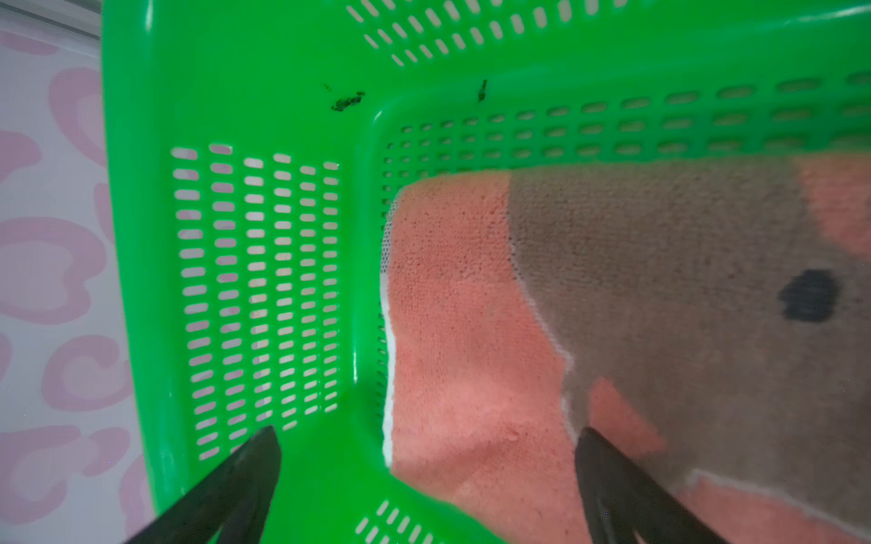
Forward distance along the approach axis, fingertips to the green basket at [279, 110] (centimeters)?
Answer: 7.7
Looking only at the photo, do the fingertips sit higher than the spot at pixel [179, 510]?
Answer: yes
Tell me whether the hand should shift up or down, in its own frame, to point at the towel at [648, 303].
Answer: up
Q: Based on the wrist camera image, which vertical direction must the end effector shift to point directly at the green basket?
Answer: up
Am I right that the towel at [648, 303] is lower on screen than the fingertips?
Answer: no
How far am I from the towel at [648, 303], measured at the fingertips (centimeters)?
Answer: 7.6
